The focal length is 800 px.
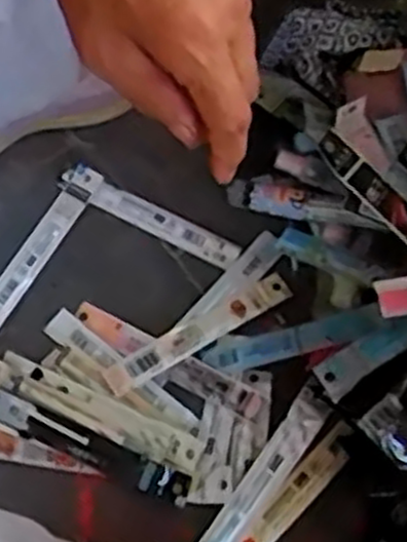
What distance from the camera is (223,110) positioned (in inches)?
11.82

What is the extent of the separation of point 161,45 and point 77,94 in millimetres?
428

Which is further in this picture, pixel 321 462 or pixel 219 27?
pixel 321 462

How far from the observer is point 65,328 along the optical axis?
2.206ft

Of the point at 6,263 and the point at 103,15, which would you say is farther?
the point at 6,263

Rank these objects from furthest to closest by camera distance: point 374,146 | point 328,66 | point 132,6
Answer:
point 328,66, point 374,146, point 132,6

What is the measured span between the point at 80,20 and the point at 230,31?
0.186ft

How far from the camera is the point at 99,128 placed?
2.451 ft

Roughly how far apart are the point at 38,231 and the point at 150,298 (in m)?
0.12

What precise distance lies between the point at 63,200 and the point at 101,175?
0.141ft

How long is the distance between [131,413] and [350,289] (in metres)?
0.20

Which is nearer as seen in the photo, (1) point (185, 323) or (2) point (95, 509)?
(2) point (95, 509)

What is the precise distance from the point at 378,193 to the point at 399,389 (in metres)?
0.14

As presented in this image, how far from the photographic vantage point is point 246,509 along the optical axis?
623 millimetres

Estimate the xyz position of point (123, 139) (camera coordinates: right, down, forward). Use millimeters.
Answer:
(-76, -126, 751)

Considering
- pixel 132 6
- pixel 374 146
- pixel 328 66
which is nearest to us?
pixel 132 6

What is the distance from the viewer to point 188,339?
67.8cm

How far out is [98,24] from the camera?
29.3cm

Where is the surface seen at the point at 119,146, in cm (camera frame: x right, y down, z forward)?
(-8.0, -11.9, 75.3)

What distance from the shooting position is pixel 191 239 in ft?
2.35

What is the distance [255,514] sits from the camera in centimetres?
62.5

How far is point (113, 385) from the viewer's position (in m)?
0.65

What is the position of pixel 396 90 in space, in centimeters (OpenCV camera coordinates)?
(15.1, -14.2, 62.9)
